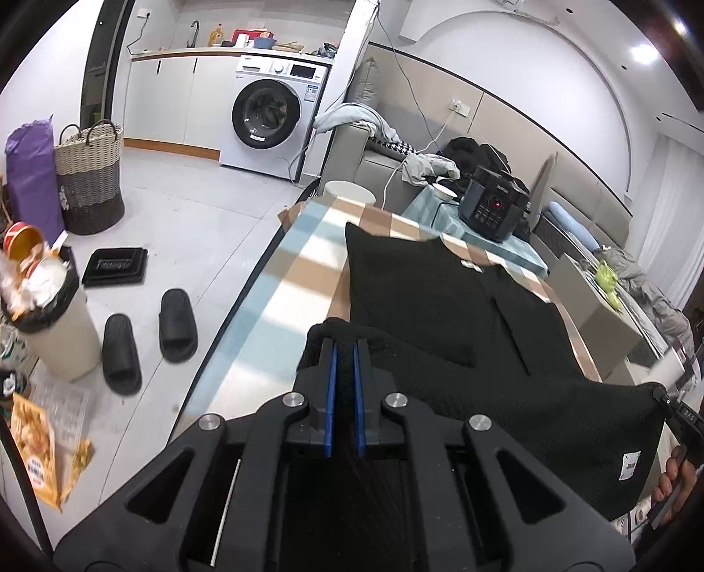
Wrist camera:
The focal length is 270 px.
How distant is pixel (279,417) from pixel (148,196)?
A. 1.09 m
B. 1.67 m
B. 1.67 m
In the actual world, pixel (544,208) is how far from pixel (196,149)?
A. 1.86 m
B. 3.16 m
B. 3.16 m
Give the depth of pixel (430,435) relative to the camera.
A. 0.09 m
B. 0.06 m
C. 0.05 m
B. 0.06 m
Tell me which of pixel (148,196) and pixel (279,417) sits nearer to the lens.
A. pixel (279,417)
B. pixel (148,196)
A. pixel (279,417)
Depth of pixel (378,173) from the viewer?
A. 2.81 m
B. 5.26 m
C. 0.80 m
D. 1.50 m
D. 1.50 m
quick q: pixel (280,82) under 0.99 m from the cam?
A. No
B. Yes
A. No
If I drew a straight line from pixel (378,173) to pixel (280,82), how long would it be?
A. 0.22 m
B. 0.44 m
C. 1.69 m
D. 0.86 m
D. 0.86 m
